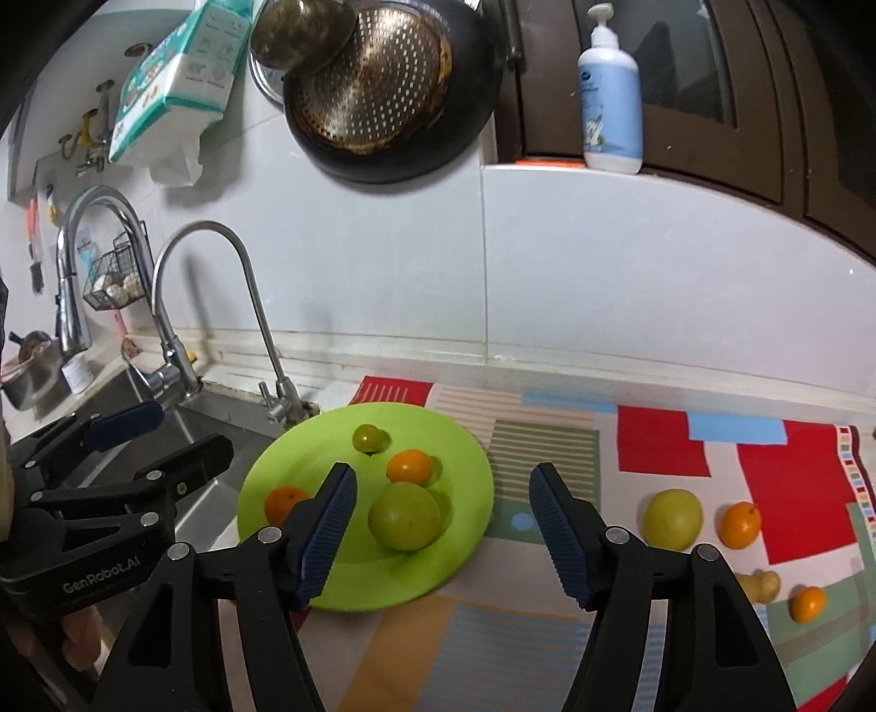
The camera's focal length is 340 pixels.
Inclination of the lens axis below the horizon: 30 deg
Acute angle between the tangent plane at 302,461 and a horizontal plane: 18 deg
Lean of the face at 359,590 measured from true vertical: 73 deg
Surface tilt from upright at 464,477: 74 deg
